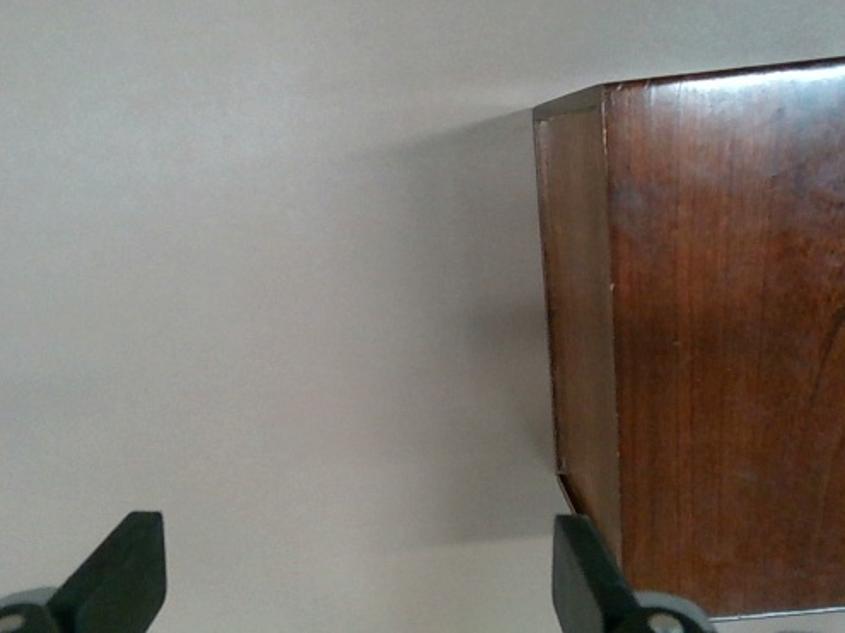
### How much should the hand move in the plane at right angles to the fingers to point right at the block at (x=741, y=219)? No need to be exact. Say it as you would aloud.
right twenty centimetres / up nine centimetres

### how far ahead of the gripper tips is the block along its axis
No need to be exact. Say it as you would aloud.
twenty-two centimetres

